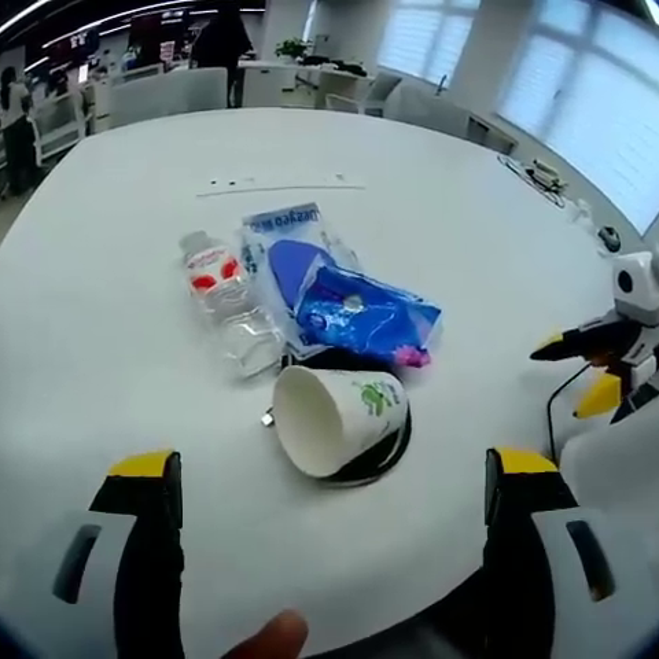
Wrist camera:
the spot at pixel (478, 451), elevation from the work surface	0 in
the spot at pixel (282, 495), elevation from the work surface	0 in
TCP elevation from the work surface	4 in
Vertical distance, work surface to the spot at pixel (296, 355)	1 in
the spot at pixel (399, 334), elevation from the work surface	1 in
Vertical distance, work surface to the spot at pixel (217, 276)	2 in
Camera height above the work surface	9 in
